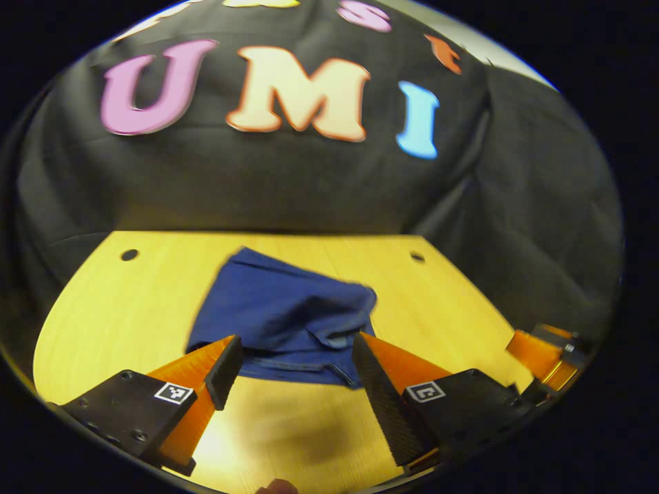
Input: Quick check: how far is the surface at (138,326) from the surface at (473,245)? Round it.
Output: 110 cm
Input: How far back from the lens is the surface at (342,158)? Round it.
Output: 52 cm
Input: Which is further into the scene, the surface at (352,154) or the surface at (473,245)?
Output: the surface at (473,245)
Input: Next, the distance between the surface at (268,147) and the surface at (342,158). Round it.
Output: 19 cm
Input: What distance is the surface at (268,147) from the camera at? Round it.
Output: 45 cm
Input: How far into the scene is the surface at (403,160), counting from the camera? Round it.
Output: 58 cm
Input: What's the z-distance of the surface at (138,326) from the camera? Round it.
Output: 25 cm
